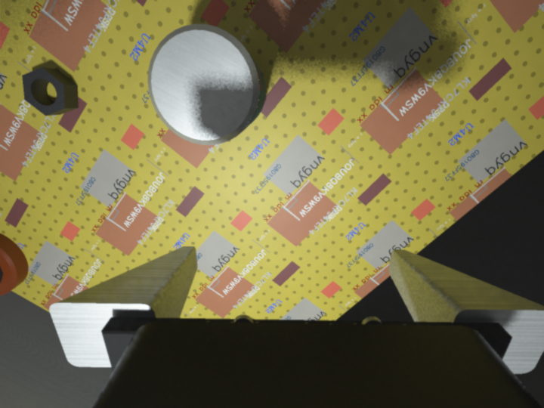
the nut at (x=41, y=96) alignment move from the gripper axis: 24 cm left, 6 cm up
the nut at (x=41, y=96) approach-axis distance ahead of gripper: 19 cm
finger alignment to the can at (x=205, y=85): 5 cm left, 7 cm up
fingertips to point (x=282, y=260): 23 cm
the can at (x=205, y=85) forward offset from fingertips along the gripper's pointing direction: 9 cm
